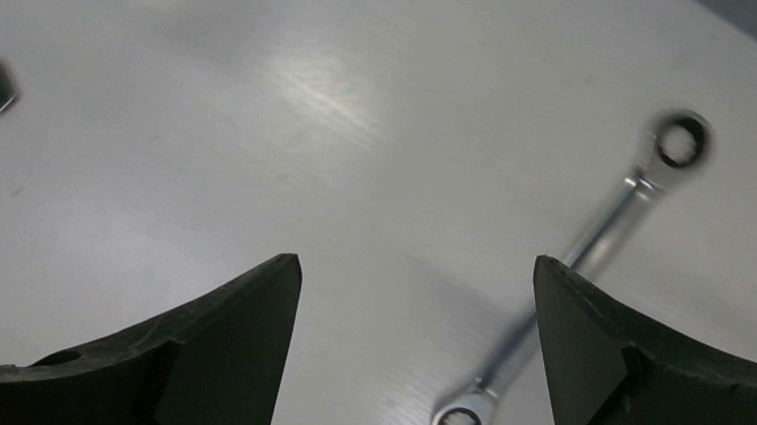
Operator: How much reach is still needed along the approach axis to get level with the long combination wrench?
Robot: 128 mm
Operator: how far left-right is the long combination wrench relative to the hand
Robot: 139 mm right
